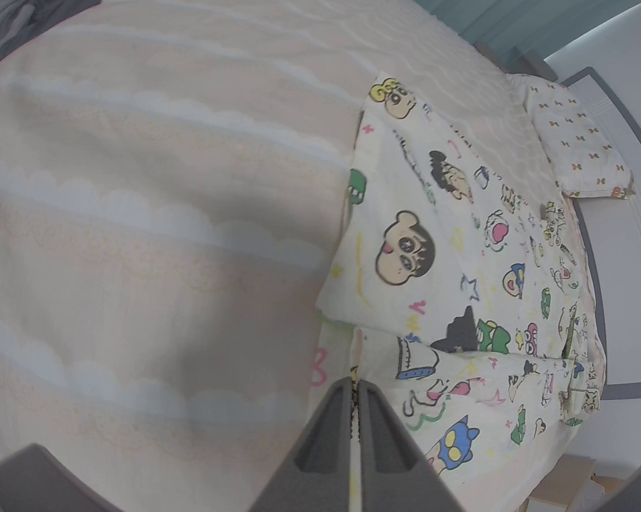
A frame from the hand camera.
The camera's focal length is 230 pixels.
the point at [444, 283] observed depth: 13.5cm.
the point at [226, 70] distance to camera: 13.7cm.
the point at [209, 410] or the point at [392, 227] farther away: The point at [392, 227].
closest to lens, the point at [278, 331] or the point at [504, 102]: The point at [278, 331].
the point at [222, 417] distance to camera: 8.5cm.
Distance (the point at [444, 283], the point at [504, 102]): 75.0cm.
the point at [222, 417] / the point at [226, 70] distance: 21.1cm.
